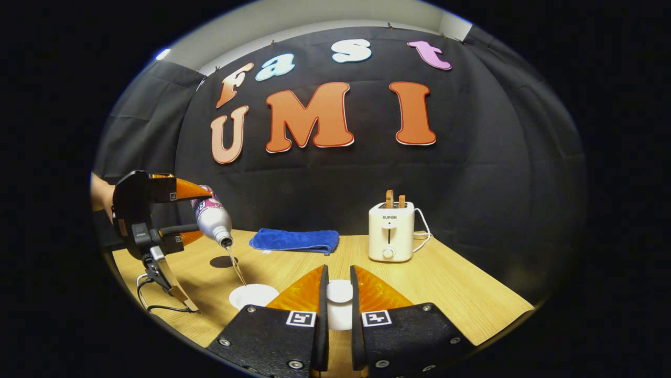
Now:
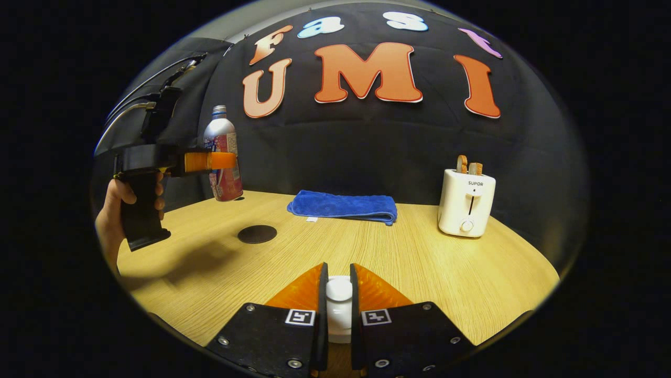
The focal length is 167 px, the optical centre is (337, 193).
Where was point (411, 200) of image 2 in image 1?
[355, 232]
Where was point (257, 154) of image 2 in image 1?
[225, 195]
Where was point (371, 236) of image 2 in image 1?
[308, 265]
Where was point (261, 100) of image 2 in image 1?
[225, 146]
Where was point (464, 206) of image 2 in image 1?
[382, 237]
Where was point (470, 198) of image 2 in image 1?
[386, 230]
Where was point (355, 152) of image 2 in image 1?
[301, 194]
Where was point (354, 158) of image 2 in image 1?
[300, 199]
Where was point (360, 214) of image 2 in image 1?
[303, 247]
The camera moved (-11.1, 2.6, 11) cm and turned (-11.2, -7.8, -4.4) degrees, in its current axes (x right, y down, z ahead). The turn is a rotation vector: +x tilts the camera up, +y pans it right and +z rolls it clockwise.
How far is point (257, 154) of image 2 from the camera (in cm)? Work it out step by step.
In image 1: (225, 195)
Lens distortion: too large to triangulate
Estimated depth ≈ 67.1 cm
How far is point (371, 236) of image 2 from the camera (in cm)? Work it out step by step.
In image 1: (308, 265)
Lens distortion: too large to triangulate
Estimated depth ≈ 35.8 cm
